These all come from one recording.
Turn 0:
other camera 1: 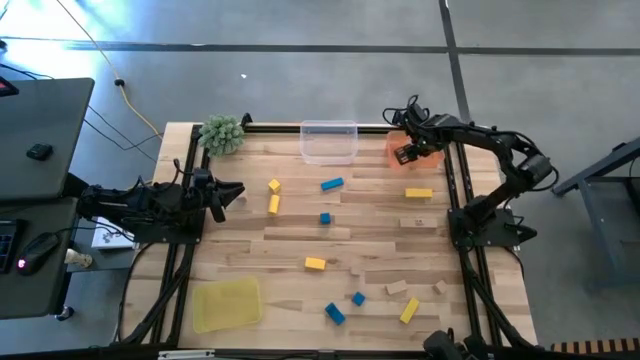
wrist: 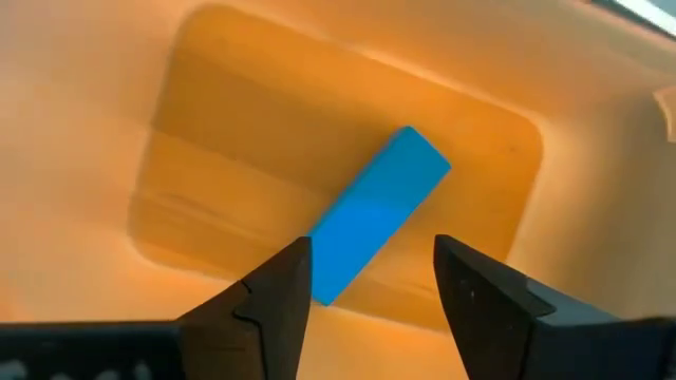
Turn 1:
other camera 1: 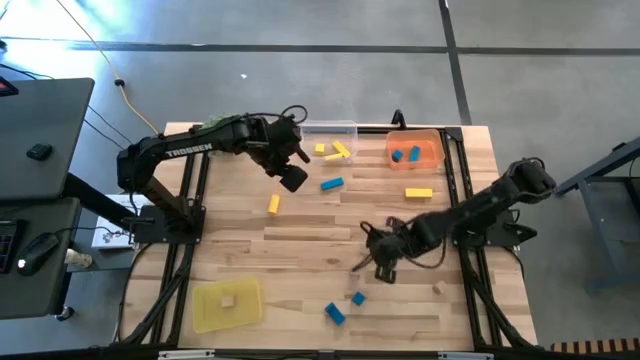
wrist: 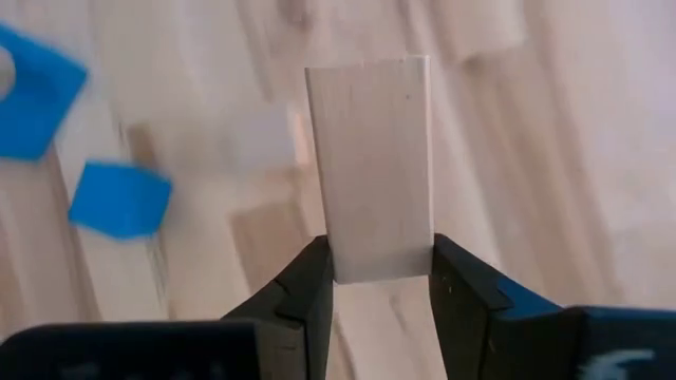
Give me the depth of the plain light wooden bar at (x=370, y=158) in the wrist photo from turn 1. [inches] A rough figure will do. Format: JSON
{"estimate_in": 3}

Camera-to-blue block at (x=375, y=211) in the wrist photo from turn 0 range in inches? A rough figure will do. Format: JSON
{"estimate_in": 5}

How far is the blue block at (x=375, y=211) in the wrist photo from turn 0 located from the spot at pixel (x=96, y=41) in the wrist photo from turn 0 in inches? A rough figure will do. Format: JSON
{"estimate_in": 5}

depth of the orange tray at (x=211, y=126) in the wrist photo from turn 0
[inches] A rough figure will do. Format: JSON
{"estimate_in": 6}

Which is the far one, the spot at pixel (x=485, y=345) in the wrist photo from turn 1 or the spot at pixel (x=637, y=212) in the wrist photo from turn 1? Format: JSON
{"estimate": "spot at pixel (x=637, y=212) in the wrist photo from turn 1"}

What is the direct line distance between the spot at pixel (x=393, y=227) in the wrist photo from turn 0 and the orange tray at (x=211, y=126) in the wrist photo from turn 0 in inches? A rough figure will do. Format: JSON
{"estimate_in": 3}

